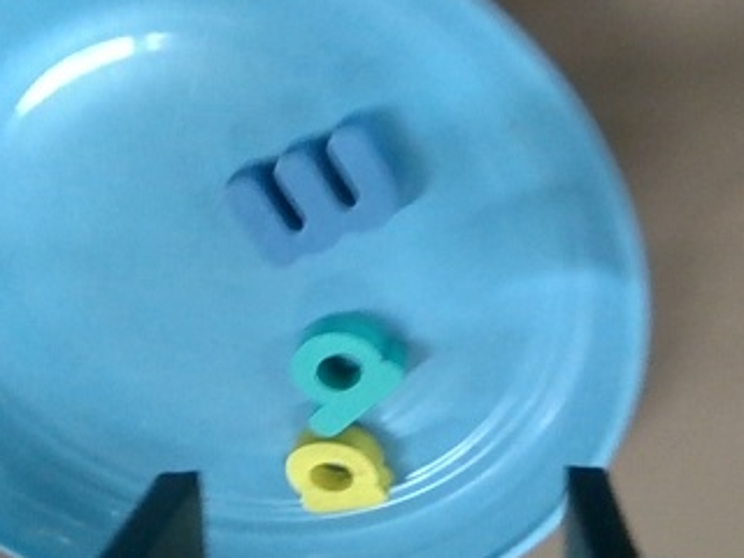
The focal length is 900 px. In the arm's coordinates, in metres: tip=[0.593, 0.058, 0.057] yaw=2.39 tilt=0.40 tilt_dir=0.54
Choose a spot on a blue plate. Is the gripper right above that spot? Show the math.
Blue plate: pixel (12, 101)
Spot straight below the gripper: (426, 318)
Offset right in the image: about -0.092 m
Offset up in the image: about 0.054 m
Image right, in the arm's axes = (cos(yaw), sin(yaw)) = (cos(2.39), sin(2.39)) = (-0.731, 0.683)
Image up, in the arm's axes = (-sin(yaw), cos(yaw)) = (-0.683, -0.731)
Move = offset right * image right + offset up * image up = -0.092 * (-0.731, 0.683) + 0.054 * (-0.683, -0.731) = (0.030, -0.102) m
Goal = tip + move = (0.593, 0.058) + (0.030, -0.102) = (0.623, -0.044) m
Distance to move = sqrt(0.030^2 + (-0.102)^2) = 0.106 m
Lined up (within 0.02 m)? 0.106 >= 0.02, so no
